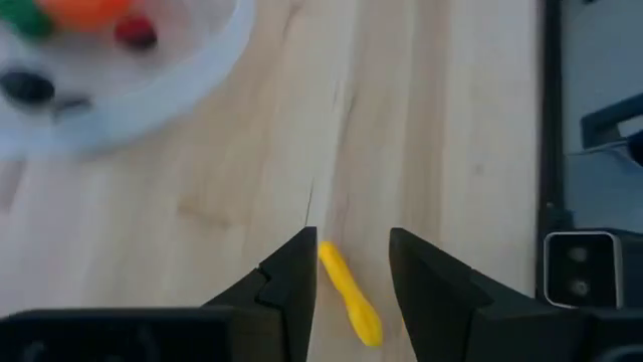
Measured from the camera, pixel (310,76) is 23.3 cm away.
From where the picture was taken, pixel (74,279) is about 18.4 cm away.
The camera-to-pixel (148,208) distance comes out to 20.1 cm.
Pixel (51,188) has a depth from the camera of 19.4 cm.
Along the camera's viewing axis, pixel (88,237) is 19.1 cm out.
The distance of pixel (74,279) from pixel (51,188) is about 5.7 cm.
